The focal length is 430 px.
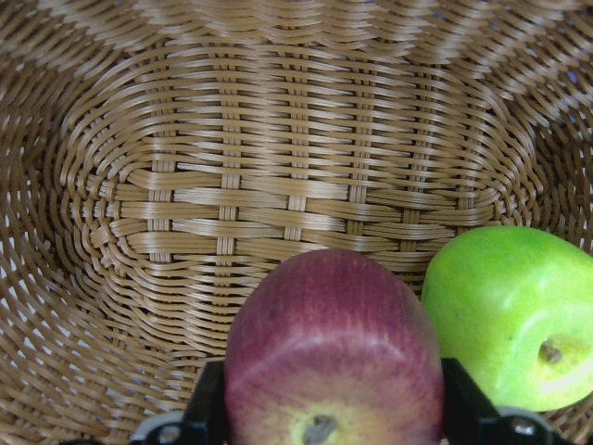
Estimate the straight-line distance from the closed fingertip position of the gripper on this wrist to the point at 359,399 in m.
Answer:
0.034

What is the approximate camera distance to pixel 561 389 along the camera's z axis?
0.178m

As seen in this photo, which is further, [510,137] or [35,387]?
[510,137]

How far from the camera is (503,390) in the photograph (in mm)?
177

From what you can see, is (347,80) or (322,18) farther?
(347,80)

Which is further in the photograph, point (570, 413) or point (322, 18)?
point (570, 413)

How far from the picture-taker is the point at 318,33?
0.200 meters

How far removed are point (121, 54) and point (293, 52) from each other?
7.9 cm

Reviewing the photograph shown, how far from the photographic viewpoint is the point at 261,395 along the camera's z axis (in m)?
0.127

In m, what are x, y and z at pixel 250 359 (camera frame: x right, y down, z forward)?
(-0.014, 0.041, 0.129)

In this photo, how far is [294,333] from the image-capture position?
0.126m

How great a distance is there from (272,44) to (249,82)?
21 mm

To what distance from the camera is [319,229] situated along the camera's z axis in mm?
225

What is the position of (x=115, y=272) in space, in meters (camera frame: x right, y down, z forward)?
(-0.094, 0.026, 0.222)

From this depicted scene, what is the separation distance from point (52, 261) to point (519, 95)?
9.90 inches

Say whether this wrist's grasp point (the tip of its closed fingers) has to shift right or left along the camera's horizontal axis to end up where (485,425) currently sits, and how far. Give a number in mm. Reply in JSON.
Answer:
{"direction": "right", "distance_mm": 36}

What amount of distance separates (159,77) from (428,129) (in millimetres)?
134

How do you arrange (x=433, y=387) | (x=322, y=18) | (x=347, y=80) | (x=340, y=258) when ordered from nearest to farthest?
(x=433, y=387) < (x=340, y=258) < (x=322, y=18) < (x=347, y=80)

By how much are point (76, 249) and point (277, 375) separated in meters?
0.144

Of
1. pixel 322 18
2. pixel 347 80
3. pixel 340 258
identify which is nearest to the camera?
pixel 340 258

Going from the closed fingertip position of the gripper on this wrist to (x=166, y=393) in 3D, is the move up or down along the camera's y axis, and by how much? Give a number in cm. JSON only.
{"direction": "down", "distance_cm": 2.9}

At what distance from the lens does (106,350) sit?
220 mm

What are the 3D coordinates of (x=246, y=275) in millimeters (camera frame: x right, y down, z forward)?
(-27, 28, 228)

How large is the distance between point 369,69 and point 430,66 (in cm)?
3.2

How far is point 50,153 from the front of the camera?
0.205m

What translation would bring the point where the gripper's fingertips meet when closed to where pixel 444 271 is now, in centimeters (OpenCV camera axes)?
(5.5, -3.5, 3.7)

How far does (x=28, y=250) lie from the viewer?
0.684 ft
